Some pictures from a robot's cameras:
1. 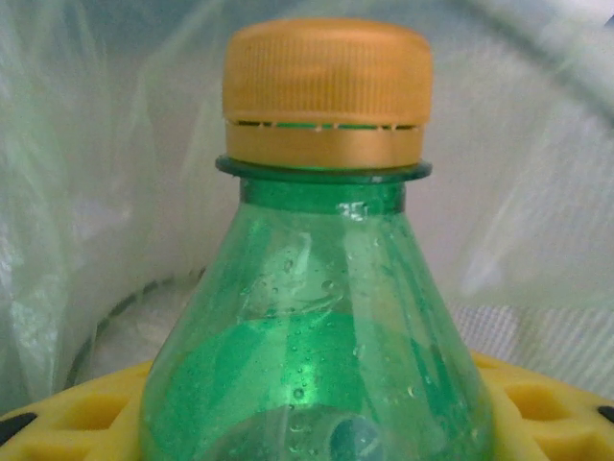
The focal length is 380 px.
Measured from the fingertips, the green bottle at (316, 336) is 38 millimetres away.
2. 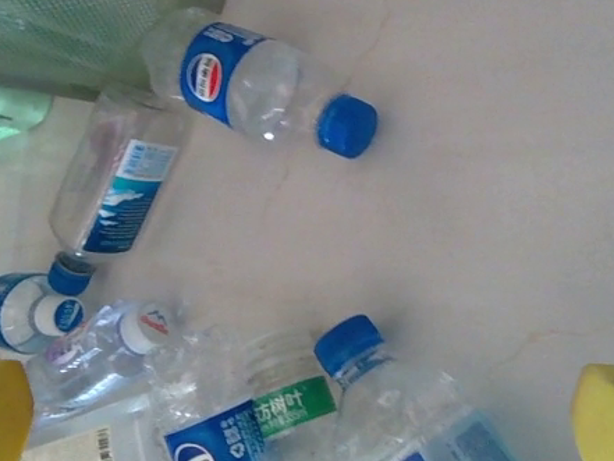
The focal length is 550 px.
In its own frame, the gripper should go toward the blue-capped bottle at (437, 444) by 54 millimetres right and 111 millimetres down.
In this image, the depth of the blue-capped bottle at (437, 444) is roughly 213 millimetres.
